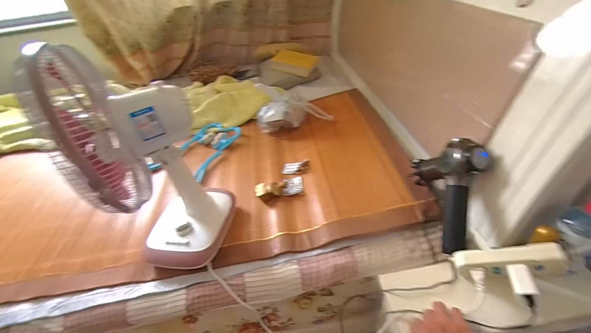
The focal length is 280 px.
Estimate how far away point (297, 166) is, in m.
0.95
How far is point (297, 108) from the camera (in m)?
1.04
